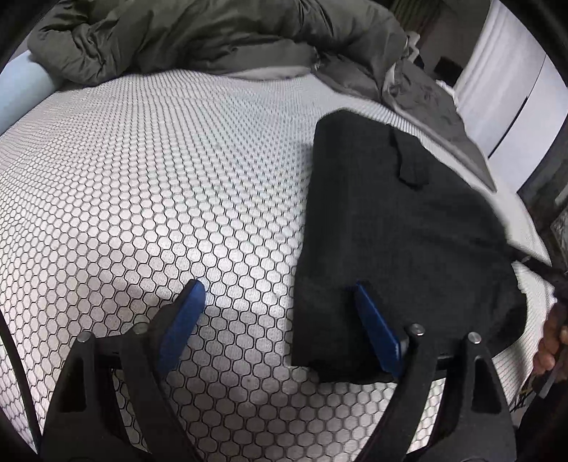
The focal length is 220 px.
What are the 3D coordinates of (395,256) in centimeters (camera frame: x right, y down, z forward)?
(7.1, 1.6, 12.8)

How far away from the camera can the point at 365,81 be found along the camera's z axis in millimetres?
501

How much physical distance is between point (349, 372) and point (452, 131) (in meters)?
0.790

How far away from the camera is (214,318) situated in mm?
96

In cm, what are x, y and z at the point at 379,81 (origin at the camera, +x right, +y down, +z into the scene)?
(29.6, -45.7, 51.5)

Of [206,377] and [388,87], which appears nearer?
[206,377]

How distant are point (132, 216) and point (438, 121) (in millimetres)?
816

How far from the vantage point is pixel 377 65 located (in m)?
0.489

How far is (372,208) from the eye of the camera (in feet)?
0.453

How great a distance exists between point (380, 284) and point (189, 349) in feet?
0.352

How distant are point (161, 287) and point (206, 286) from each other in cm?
2.4

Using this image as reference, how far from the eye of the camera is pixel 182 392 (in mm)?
69

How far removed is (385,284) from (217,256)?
98 mm

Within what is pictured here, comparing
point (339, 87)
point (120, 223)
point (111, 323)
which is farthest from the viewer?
point (339, 87)

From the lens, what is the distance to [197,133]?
19.7 centimetres

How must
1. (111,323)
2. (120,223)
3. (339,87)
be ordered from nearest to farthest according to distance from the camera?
1. (111,323)
2. (120,223)
3. (339,87)

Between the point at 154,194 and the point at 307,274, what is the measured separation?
0.114 m

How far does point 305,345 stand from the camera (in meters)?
0.097

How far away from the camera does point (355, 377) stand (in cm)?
9.0

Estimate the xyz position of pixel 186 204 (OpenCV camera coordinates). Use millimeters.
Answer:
(-64, -18, 134)

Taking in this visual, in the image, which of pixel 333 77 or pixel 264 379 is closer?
pixel 264 379

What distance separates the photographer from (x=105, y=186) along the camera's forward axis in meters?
0.121

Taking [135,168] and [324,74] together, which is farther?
[324,74]
